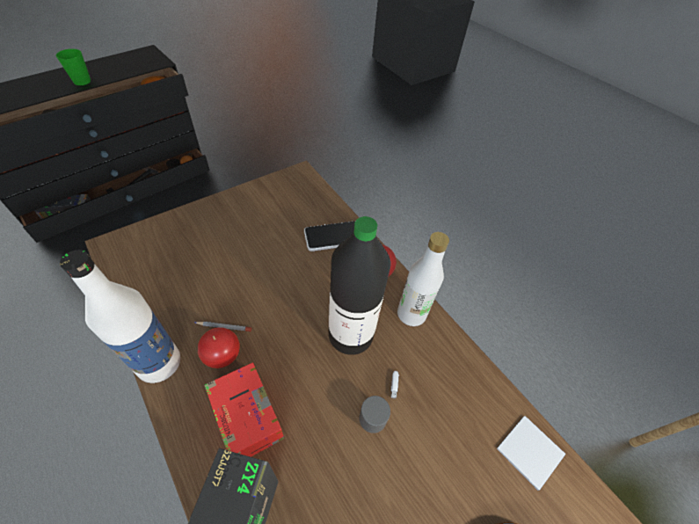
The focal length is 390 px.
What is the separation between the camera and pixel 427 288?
66.7cm

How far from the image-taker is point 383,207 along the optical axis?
1973 millimetres

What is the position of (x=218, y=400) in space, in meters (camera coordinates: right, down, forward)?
(-0.205, 0.216, 0.605)

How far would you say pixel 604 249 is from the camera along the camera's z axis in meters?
1.888

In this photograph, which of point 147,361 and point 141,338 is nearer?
point 141,338

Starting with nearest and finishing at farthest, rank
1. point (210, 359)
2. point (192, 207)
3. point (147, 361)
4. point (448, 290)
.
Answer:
point (147, 361), point (210, 359), point (192, 207), point (448, 290)

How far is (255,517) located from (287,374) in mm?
249

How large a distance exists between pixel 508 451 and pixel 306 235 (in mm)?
578

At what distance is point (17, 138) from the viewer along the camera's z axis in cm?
140.6

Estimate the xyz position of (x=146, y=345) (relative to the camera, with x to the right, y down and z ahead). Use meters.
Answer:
(-0.308, 0.127, 0.587)

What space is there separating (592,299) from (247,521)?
1.736 metres

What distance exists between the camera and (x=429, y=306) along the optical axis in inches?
28.51

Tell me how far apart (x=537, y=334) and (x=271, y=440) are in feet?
4.325

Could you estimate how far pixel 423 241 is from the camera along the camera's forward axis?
6.061 feet

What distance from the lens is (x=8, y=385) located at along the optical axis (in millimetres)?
1330

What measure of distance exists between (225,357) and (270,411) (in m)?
0.127

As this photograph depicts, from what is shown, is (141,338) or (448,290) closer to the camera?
(141,338)

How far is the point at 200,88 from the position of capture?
8.338ft

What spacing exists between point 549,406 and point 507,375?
170 mm

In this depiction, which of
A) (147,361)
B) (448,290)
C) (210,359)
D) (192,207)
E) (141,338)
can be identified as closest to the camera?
(141,338)

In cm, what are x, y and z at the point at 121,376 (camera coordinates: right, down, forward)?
(-80.6, 40.6, 137.2)

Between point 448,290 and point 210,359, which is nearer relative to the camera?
point 210,359

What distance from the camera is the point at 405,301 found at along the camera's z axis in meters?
0.728
